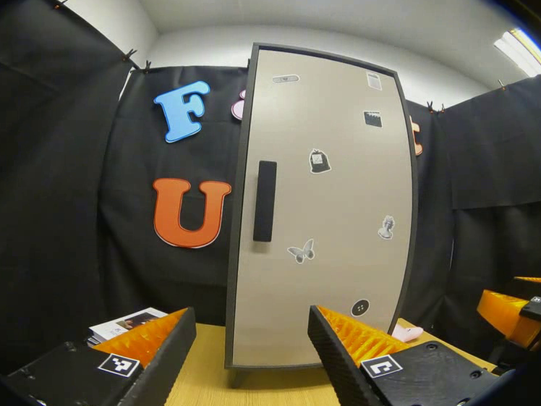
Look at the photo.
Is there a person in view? No, there is no person in view.
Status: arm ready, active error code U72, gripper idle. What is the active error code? The active error code is U72.
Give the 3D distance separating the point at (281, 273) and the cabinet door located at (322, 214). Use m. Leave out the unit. 0.136
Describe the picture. A tall beige cabinet with a dark handle and several grey stickers stands on a wooden surface in front of black cloth with colourful letters, with gripper fingers in the foreground.
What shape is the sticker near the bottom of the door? It is round, like a button.
